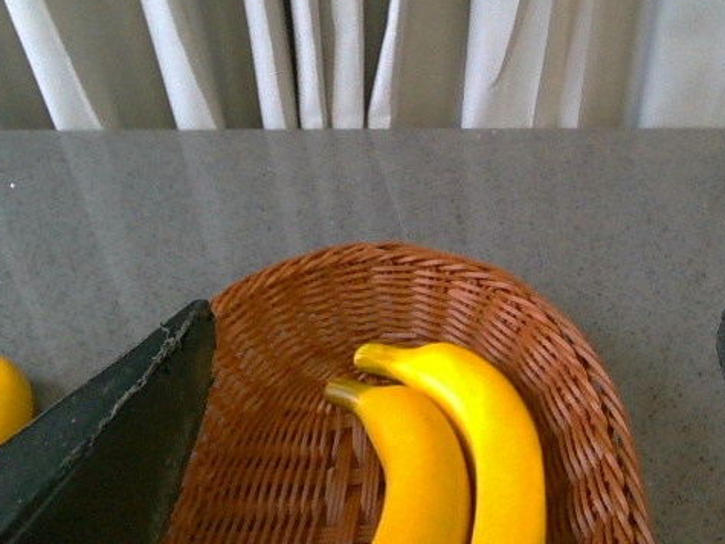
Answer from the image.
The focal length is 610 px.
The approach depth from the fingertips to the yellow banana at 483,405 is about thirteen centimetres.
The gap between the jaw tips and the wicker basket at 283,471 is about twenty-seven centimetres.
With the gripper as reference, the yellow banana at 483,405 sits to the right.
